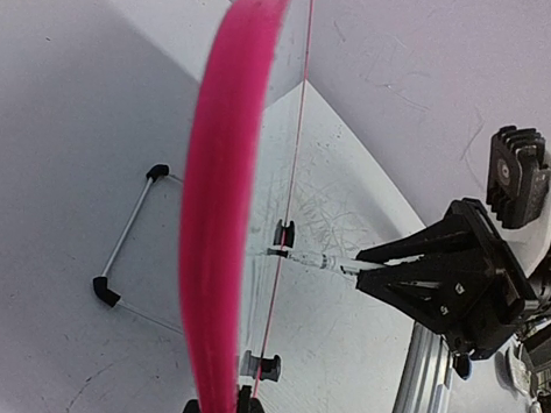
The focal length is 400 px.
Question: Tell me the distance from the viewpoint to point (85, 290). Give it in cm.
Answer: 27.1 cm

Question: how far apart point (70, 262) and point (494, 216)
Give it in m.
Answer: 0.299 m

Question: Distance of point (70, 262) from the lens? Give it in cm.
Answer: 27.3 cm

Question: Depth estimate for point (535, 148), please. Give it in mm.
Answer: 175 mm

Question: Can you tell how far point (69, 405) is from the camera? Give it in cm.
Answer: 21.8 cm

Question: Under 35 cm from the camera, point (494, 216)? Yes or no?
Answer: yes

